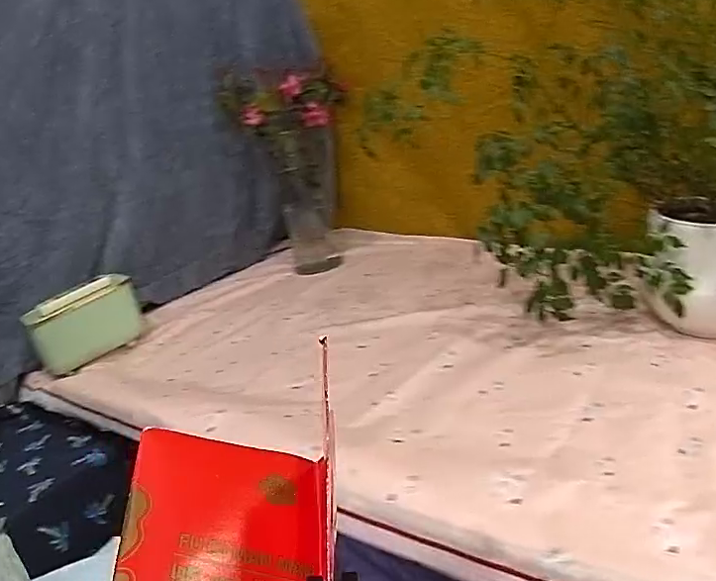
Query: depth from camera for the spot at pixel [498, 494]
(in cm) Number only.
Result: 43.7
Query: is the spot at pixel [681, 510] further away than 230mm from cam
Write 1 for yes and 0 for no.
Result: 1
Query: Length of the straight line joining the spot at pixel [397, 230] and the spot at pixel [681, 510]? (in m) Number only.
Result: 0.959
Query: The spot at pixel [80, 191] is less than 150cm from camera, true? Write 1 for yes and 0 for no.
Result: 1
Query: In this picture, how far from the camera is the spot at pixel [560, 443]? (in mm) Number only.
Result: 494
